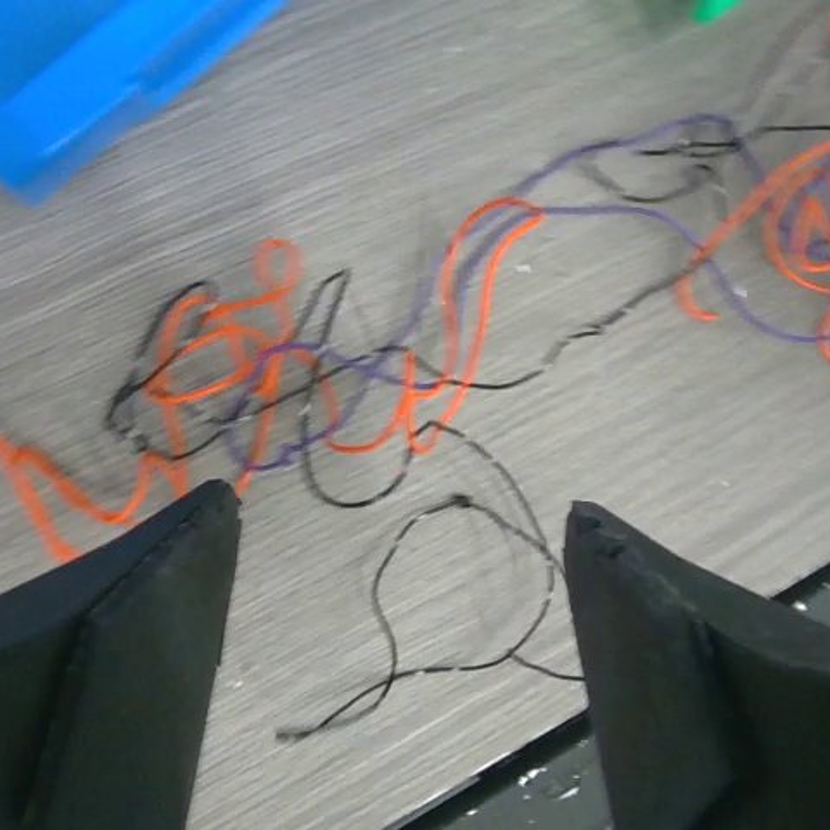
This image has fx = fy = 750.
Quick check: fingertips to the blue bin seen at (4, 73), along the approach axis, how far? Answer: Close to 13.4 centimeters.
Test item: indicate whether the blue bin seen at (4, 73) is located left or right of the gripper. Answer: I'd say left.
